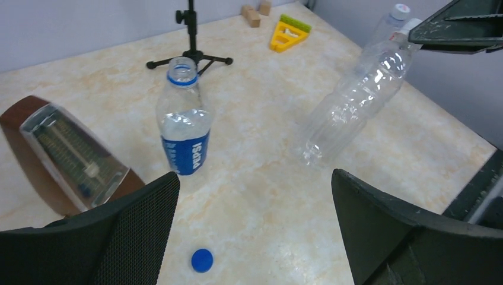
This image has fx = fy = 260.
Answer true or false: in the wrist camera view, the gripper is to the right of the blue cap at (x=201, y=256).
true
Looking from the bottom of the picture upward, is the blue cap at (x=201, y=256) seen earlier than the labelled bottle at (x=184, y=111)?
yes
